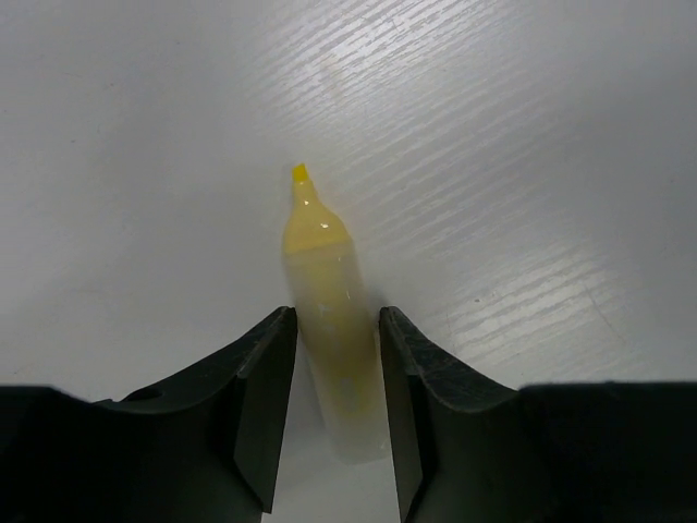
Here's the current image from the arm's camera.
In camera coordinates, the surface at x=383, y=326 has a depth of 13 centimeters.
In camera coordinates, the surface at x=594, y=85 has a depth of 14 centimeters.
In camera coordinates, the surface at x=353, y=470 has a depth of 16 centimeters.
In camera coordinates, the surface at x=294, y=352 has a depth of 15 centimeters.
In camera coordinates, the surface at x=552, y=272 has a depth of 15 centimeters.
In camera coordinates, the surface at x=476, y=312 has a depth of 15 centimeters.
